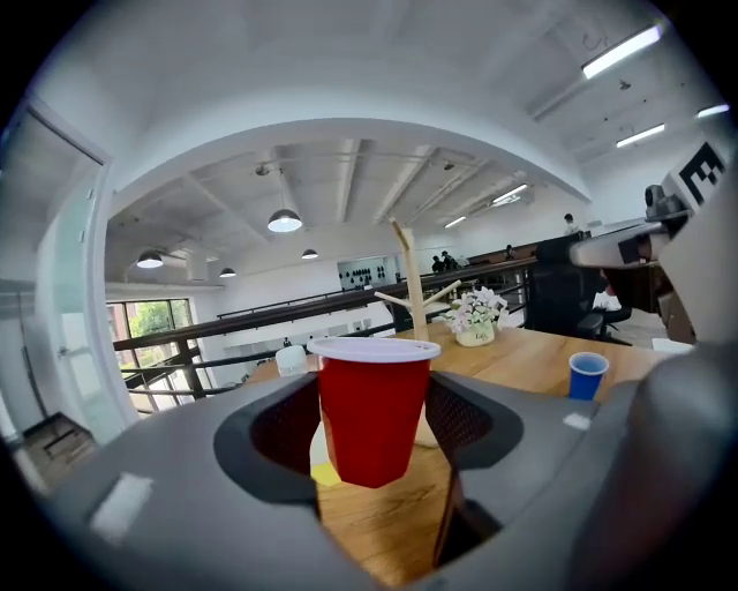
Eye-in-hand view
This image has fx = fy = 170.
Tell me how far into the scene pixel 317,214 sits, measured from the camera. A rough figure will do.
Approx. 5.4 metres
Does pixel 215,221 lie beyond 2 metres of the camera?
Yes
Relative to the camera, is pixel 368,208 farther off than pixel 472,359?
Yes
What depth does the camera see pixel 466,202 at? A rough figure will do.
Approx. 5.5 metres
Which object, pixel 358,188 or pixel 221,307, has more distance to the camera?
Pixel 221,307
